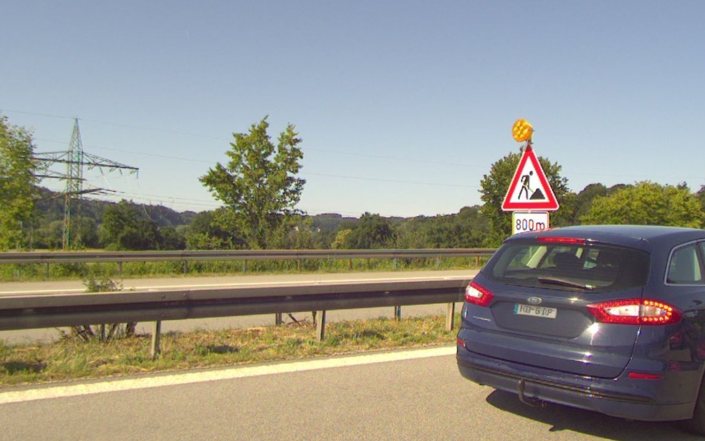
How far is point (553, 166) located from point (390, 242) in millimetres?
18311

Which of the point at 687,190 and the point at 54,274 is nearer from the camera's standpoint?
the point at 54,274

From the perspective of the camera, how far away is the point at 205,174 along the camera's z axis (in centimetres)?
2733

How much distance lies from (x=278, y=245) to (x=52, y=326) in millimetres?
14255

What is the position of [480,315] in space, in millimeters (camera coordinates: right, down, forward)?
(938, 673, 4735)

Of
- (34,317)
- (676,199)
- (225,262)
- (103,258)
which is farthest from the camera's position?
(676,199)

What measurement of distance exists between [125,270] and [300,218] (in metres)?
8.48

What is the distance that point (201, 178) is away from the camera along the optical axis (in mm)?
27646

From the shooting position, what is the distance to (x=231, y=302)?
6.77 meters

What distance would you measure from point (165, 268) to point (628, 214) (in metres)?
36.7

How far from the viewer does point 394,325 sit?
28.0 feet

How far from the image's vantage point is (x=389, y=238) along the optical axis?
28.4 metres

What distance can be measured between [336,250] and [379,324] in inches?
563

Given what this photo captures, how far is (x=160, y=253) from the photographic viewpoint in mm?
19522

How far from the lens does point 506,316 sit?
191 inches

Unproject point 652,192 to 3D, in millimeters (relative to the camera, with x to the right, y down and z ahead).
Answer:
(20897, -1880, 44965)

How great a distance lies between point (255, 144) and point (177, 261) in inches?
290

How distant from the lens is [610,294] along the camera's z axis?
13.9 ft

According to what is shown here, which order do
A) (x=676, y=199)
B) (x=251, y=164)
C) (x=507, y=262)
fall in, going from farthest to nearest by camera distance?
1. (x=676, y=199)
2. (x=251, y=164)
3. (x=507, y=262)

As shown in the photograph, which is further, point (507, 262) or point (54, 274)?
point (54, 274)

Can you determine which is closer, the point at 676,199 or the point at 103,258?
the point at 103,258

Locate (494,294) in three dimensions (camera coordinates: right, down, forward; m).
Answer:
(1.07, 0.54, 4.85)

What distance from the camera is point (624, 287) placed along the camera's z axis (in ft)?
14.0
